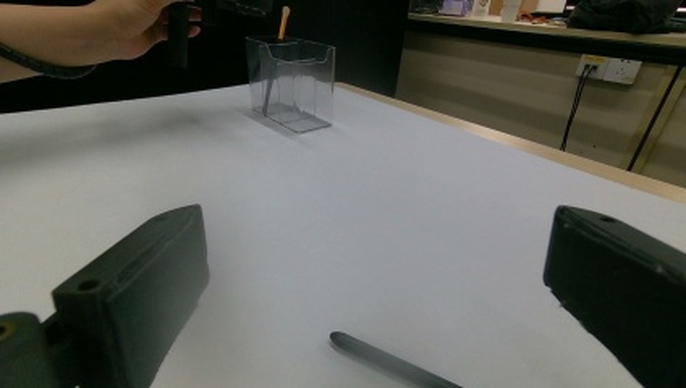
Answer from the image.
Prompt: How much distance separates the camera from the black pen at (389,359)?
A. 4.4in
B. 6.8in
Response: B

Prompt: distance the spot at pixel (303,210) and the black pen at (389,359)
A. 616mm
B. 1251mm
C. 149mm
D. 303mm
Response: C

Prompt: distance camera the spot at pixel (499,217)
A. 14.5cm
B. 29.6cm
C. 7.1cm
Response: B

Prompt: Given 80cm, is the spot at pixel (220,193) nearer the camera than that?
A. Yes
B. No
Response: A

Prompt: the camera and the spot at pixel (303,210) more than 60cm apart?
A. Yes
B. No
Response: B

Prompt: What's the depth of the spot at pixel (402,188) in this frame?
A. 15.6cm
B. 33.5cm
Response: B

